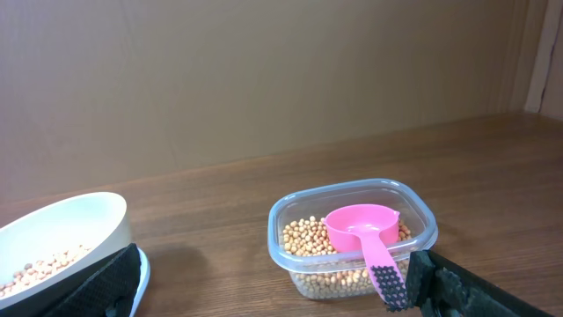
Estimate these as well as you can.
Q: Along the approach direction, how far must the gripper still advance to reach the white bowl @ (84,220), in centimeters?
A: 23.2 cm or so.
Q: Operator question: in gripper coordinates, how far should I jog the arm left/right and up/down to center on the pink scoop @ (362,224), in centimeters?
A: Move 9.3 cm right and 12.9 cm down.
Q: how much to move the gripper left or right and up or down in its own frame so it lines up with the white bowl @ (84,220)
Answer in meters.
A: Move 0.258 m left and 0.160 m down.
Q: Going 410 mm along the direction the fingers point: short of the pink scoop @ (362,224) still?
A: no
